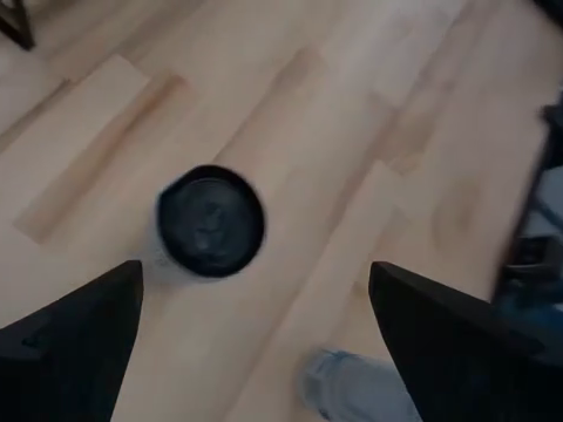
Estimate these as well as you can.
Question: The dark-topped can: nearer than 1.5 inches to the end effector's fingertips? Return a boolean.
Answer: False

